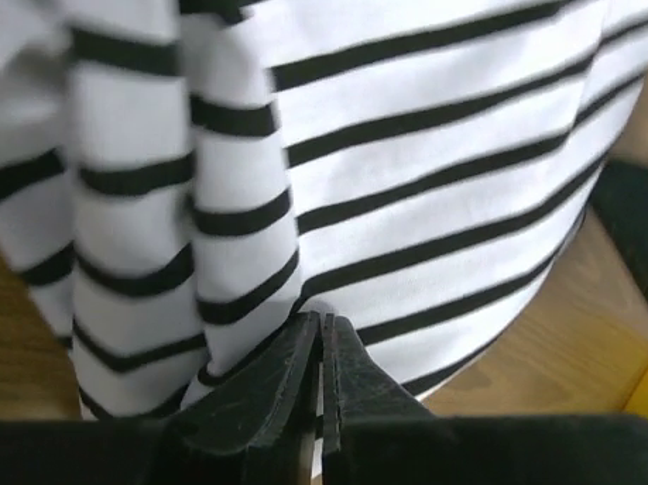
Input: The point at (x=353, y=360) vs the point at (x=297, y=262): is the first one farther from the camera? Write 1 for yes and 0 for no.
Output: 0
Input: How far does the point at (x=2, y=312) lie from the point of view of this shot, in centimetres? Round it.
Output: 11 cm
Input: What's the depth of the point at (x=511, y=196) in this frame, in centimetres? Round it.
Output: 18 cm
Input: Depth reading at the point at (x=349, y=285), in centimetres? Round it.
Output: 16 cm
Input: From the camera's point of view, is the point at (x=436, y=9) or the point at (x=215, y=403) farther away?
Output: the point at (x=436, y=9)
